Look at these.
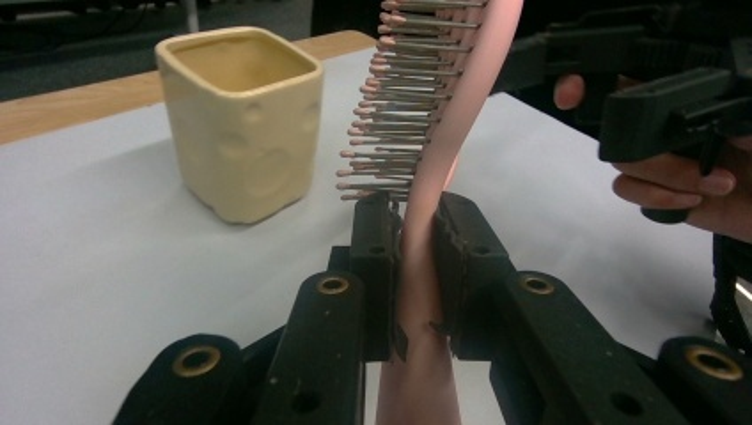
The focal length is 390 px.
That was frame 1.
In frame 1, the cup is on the left.
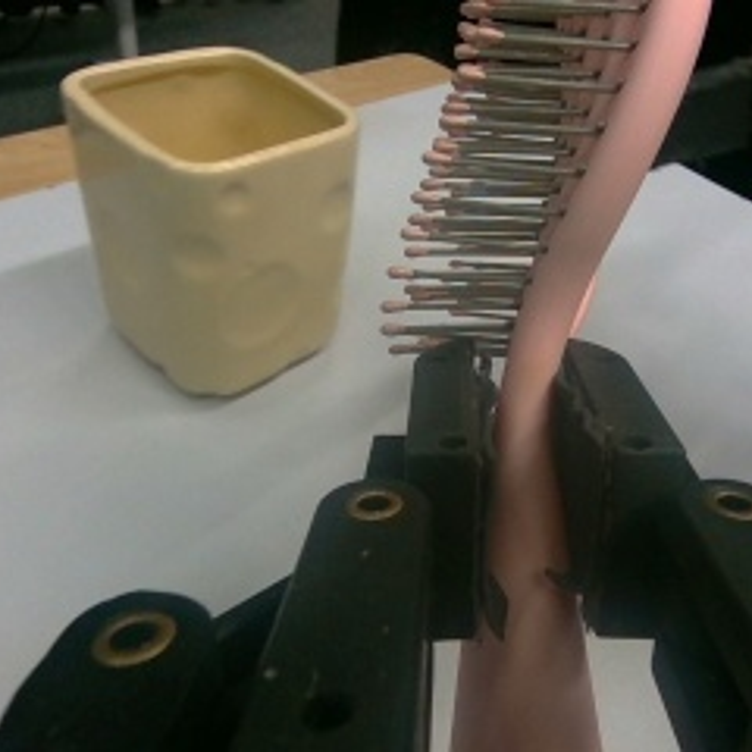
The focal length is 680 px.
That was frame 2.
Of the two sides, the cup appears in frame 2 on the left.
